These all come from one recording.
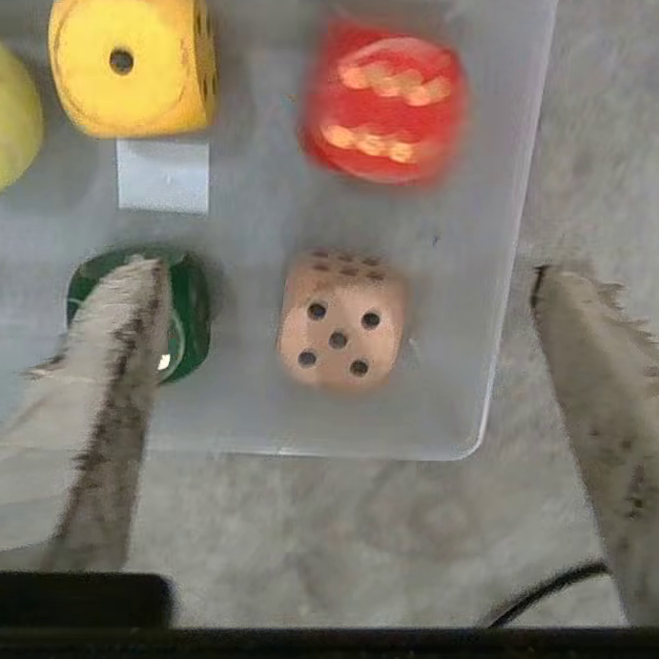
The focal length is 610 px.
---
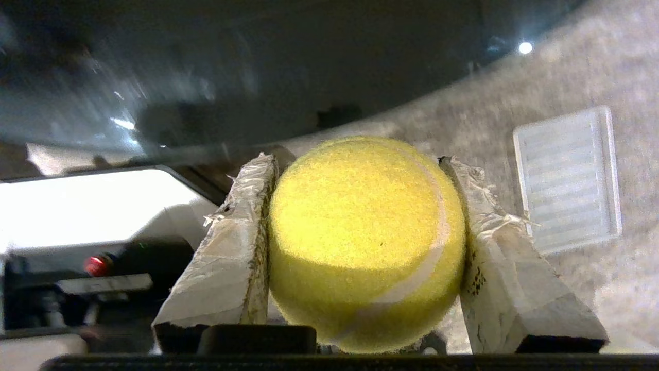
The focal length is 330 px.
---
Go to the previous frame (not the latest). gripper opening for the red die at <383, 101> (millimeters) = 59
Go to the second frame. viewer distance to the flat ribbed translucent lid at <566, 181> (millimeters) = 652
